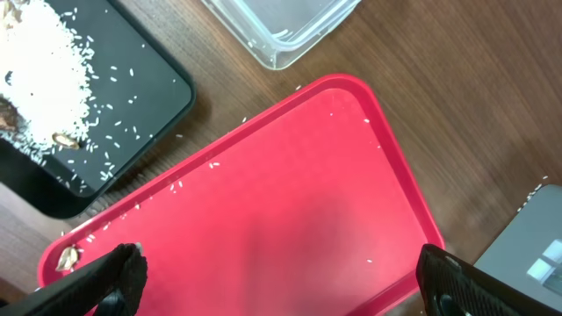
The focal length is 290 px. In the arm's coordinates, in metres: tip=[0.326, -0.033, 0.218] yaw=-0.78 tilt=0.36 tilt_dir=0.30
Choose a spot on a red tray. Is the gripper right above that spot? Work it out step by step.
Red tray: at (282, 226)
Spot straight below the gripper: (245, 159)
Offset right in the picture ≈ 0.043 m
Offset up in the picture ≈ -0.082 m
Picture right, in the arm's axes = (cos(yaw), sin(yaw)) = (cos(-0.78), sin(-0.78)) = (0.711, -0.703)
Picture up, in the arm's axes = (-sin(yaw), cos(yaw)) = (0.703, 0.711)
Move = offset right * picture right + offset up * picture up = 0.043 * (0.711, -0.703) + (-0.082) * (0.703, 0.711) = (-0.027, -0.089) m
Goal = tip + move = (0.326, -0.033) + (-0.027, -0.089) = (0.299, -0.122) m
Length of the move = sqrt((-0.027)^2 + (-0.089)^2) = 0.093 m
Lined up (within 0.02 m)? 0.093 >= 0.02, so no
